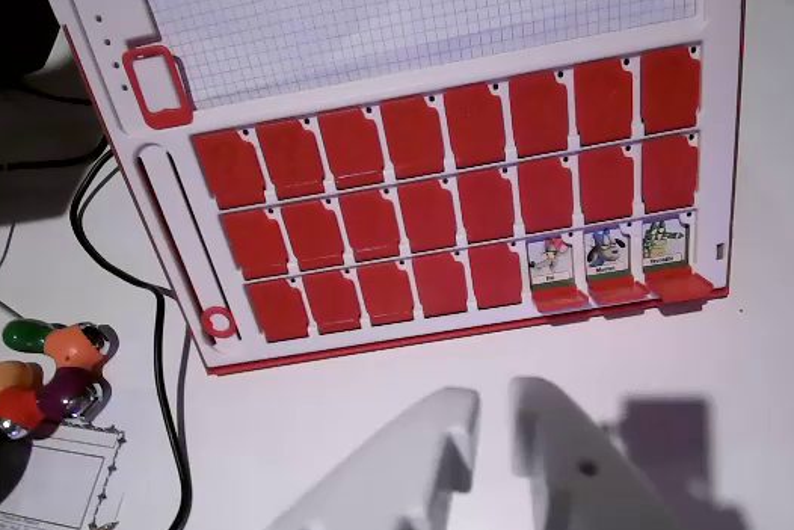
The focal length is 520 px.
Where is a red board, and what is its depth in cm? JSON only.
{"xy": [417, 337], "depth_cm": 30.8}
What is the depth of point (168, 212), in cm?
27.2
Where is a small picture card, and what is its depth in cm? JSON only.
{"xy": [550, 261], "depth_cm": 28.8}
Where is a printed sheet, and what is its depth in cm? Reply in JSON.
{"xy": [40, 496], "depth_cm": 30.7}
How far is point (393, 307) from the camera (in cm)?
29.7
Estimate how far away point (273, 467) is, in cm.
29.9
